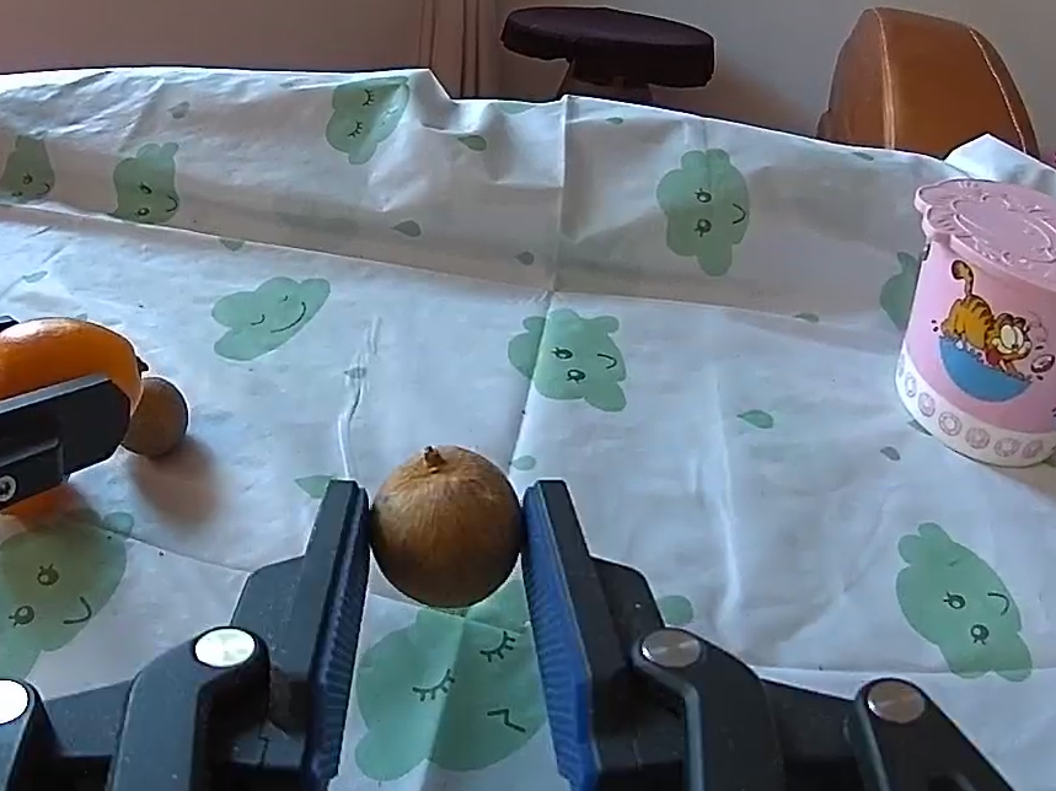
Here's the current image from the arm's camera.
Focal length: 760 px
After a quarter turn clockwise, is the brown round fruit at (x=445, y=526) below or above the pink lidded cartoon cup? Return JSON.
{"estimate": "above"}
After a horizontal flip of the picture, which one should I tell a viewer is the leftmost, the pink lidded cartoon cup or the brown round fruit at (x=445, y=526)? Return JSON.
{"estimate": "the pink lidded cartoon cup"}
